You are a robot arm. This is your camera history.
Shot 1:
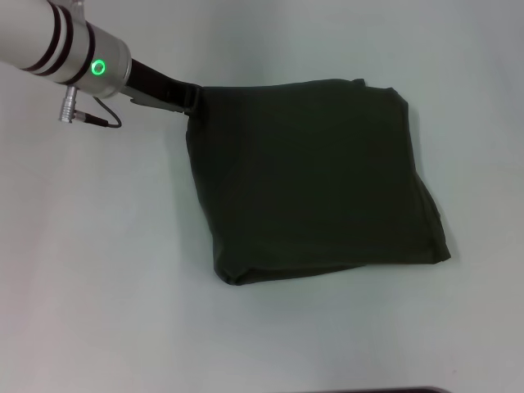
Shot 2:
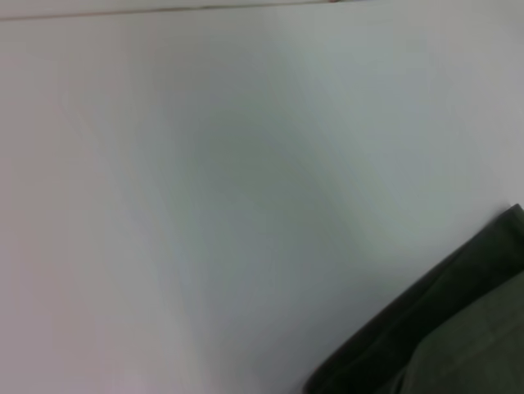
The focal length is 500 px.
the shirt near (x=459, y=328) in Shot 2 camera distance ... 0.265 meters.
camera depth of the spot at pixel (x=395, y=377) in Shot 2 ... 0.240 meters.
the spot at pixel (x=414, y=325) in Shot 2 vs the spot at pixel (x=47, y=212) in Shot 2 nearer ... The spot at pixel (x=47, y=212) in Shot 2.
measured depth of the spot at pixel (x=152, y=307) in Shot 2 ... 0.214 meters.
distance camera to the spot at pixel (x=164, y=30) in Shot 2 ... 0.296 meters.
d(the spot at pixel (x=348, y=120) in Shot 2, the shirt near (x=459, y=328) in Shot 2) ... 0.137 meters.
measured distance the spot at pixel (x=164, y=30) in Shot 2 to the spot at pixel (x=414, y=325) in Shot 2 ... 0.216 meters.
